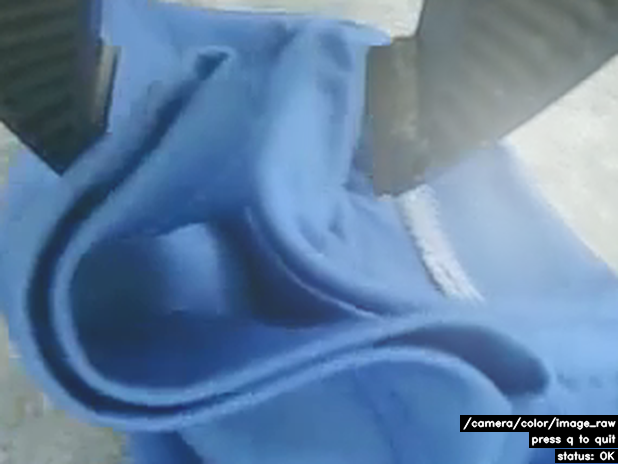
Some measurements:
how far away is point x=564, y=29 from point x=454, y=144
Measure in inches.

about 1.0 inches

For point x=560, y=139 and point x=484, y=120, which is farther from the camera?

point x=560, y=139

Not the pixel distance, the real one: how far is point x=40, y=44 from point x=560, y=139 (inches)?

about 5.3 inches

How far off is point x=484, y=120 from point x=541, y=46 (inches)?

about 0.6 inches

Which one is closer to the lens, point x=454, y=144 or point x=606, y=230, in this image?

point x=454, y=144

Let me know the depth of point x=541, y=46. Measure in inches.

about 4.0 inches

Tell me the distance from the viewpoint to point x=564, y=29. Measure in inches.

about 3.9 inches

